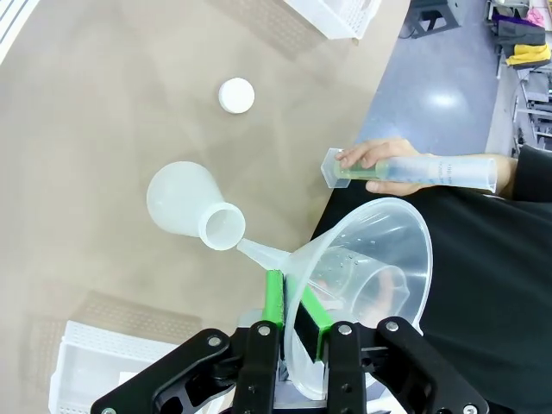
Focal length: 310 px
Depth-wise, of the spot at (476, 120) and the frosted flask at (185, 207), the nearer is the frosted flask at (185, 207).
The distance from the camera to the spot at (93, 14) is 0.308 m.
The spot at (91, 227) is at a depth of 0.380 m.
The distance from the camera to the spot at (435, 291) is 0.440 m.
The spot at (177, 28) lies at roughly 0.377 m from the camera.
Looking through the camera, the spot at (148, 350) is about 0.424 m away.
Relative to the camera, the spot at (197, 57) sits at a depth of 0.405 m.
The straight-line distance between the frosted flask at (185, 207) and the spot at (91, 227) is 0.168 m.
